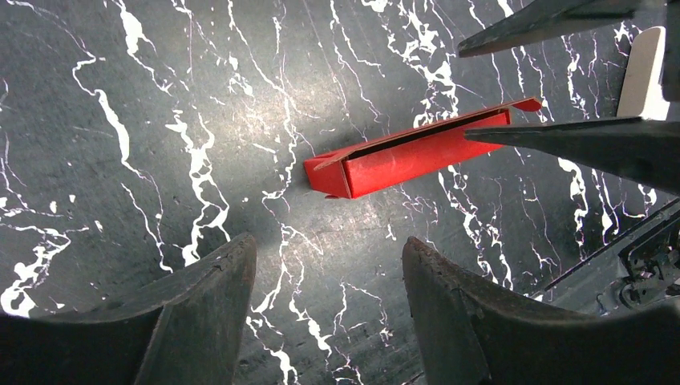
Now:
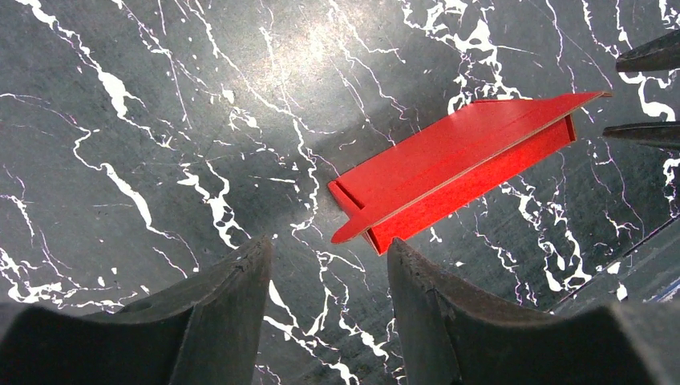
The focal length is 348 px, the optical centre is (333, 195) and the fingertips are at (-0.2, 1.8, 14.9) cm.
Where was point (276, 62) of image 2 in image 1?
[280, 47]
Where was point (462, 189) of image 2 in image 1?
[426, 153]
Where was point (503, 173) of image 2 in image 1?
[458, 153]
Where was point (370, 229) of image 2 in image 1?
[345, 163]
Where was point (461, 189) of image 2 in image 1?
[425, 153]
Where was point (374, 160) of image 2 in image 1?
[348, 147]
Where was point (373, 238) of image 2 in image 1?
[347, 175]
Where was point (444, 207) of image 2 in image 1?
[410, 167]
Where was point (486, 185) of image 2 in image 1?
[444, 160]
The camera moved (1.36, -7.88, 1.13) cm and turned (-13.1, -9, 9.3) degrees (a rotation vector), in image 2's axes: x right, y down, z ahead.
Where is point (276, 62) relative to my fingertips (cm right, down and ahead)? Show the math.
Same point in image 1: (280, 47)
Lens distortion: small
Without the rotation = (280, 47) rotated by (13.1, 9, -9.3) degrees = (299, -47)
Parallax in y = -47 - 62 = -109 px
Pixels from centre = -47 - 195 = -242 px
Depth = (focal length * move down - pixels from centre * move ahead) / parallax = (348 * (-7.88) - (-242) * 1.13) / (-109) = (-2742.24 - (-273.46)) / (-109) = -2468.78 / (-109) = 22.6 cm
Right of the camera = (x - centre x) * depth / focal length = (276 - 333) * 22.6 / 348 = -3.7 cm
Down from the camera = (y - centre y) * depth / focal length = (62 - 195) * 22.6 / 348 = -8.6 cm
Offset = (right, down, depth) - fingertips = (-3.7, -8.6, 22.6) - (-0.2, 1.8, 14.9) = (-3.5, -10.4, 7.7) cm
Is that point where the fingertips would close? no
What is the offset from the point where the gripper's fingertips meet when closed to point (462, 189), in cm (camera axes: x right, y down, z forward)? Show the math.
Same point in image 1: (426, 153)
Lens distortion: small
Without the rotation = (426, 153) rotated by (13.1, 9, -9.3) degrees = (480, 42)
Parallax in y = 42 - 189 = -147 px
Pixels from centre = 42 - 195 = -153 px
Depth = (focal length * move down - pixels from centre * move ahead) / parallax = (348 * (-7.88) - (-153) * 1.13) / (-147) = (-2742.24 - (-172.89)) / (-147) = -2569.35 / (-147) = 17.5 cm
Right of the camera = (x - centre x) * depth / focal length = (462 - 333) * 17.5 / 348 = 6.5 cm
Down from the camera = (y - centre y) * depth / focal length = (189 - 195) * 17.5 / 348 = -0.3 cm
Offset = (right, down, depth) - fingertips = (6.5, -0.3, 17.5) - (-0.2, 1.8, 14.9) = (6.7, -2.1, 2.6) cm
Is that point where the fingertips would close? no
